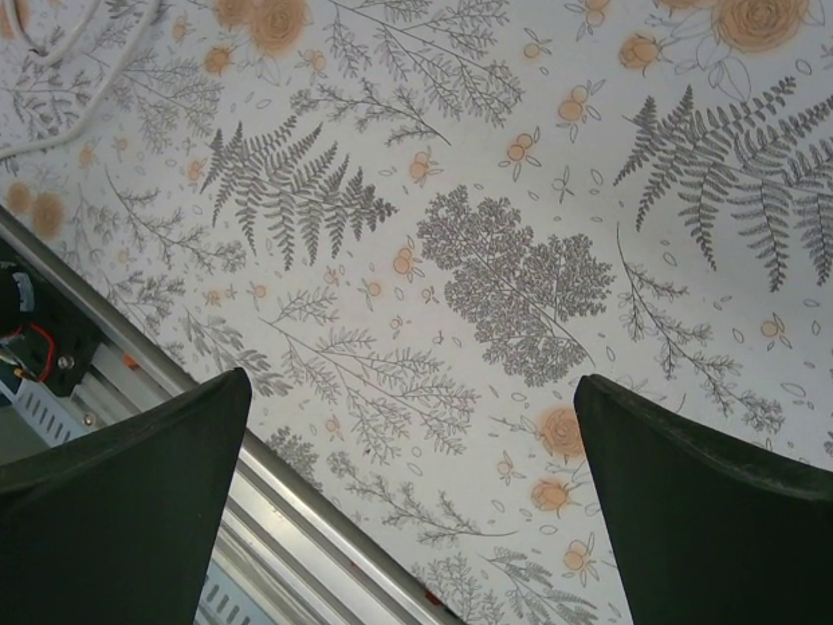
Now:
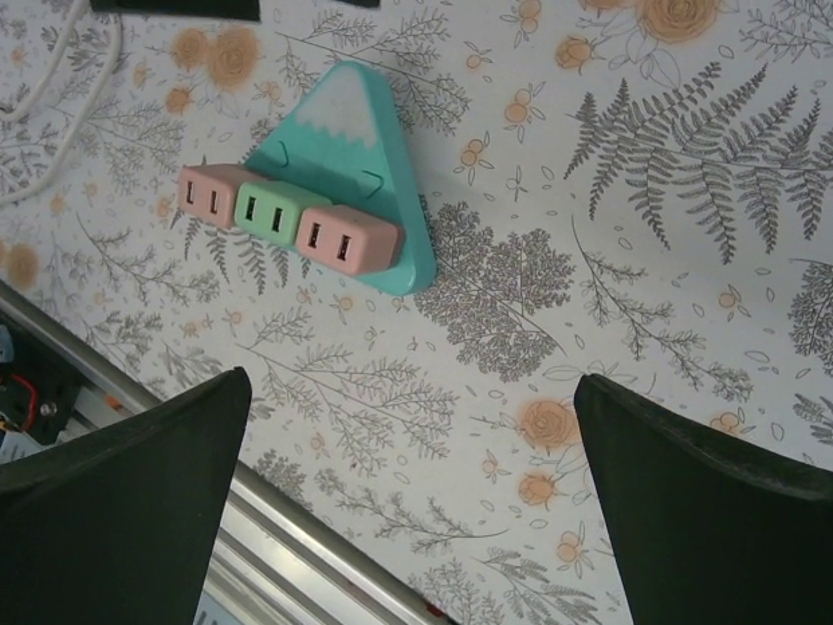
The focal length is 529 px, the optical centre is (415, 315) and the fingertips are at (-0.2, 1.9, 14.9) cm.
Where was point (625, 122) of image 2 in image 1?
[685, 132]
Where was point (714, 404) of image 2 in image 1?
[742, 432]
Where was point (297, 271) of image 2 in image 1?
[326, 251]
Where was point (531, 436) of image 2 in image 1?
[550, 443]
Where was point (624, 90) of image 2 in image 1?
[688, 98]
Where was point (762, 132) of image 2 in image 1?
[831, 157]
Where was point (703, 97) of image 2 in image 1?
[772, 113]
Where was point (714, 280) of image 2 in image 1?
[758, 307]
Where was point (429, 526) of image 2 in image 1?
[438, 519]
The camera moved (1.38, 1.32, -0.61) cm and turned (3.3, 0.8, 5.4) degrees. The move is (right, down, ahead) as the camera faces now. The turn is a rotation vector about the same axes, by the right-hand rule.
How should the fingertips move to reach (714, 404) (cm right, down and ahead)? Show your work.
Same point in image 1: (742, 432)
Lens distortion: small
Without the rotation = (742, 432) rotated by (-3.3, -0.8, -5.4) degrees = (747, 432)
Shift in x = 747 − 714 = 33 px
Pixels from centre = 747 − 415 = 332 px
Depth = (focal length × move right − pixels from centre × move ahead) / shift = (529 × 1.38 − 332 × (-0.61)) / 33 = (730.02 − (-202.52)) / 33 = 932.54 / 33 = 28.3 cm
Right of the camera = (x − centre x) × depth / focal length = (714 − 415) × 28.3 / 529 = 16.0 cm
Down from the camera = (y − centre y) × depth / focal length = (404 − 315) × 28.3 / 529 = 4.8 cm
From the fingertips = (right, down, depth) − fingertips = (16.0, 4.8, 28.3) − (-0.2, 1.9, 14.9) = (16.2, 2.9, 13.4) cm
Is that point where the fingertips would close? no
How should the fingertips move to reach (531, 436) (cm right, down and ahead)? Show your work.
Same point in image 1: (550, 443)
Lens distortion: small
Without the rotation = (550, 443) rotated by (-3.3, -0.8, -5.4) degrees = (557, 462)
Shift in x = 557 − 531 = 26 px
Pixels from centre = 557 − 415 = 142 px
Depth = (focal length × move right − pixels from centre × move ahead) / shift = (529 × 1.38 − 142 × (-0.61)) / 26 = (730.02 − (-86.62)) / 26 = 816.64 / 26 = 31.4 cm
Right of the camera = (x − centre x) × depth / focal length = (531 − 415) × 31.4 / 529 = 6.9 cm
Down from the camera = (y − centre y) × depth / focal length = (436 − 315) × 31.4 / 529 = 7.2 cm
From the fingertips = (right, down, depth) − fingertips = (6.9, 7.2, 31.4) − (-0.2, 1.9, 14.9) = (7.1, 5.3, 16.5) cm
Is that point where the fingertips would close? no
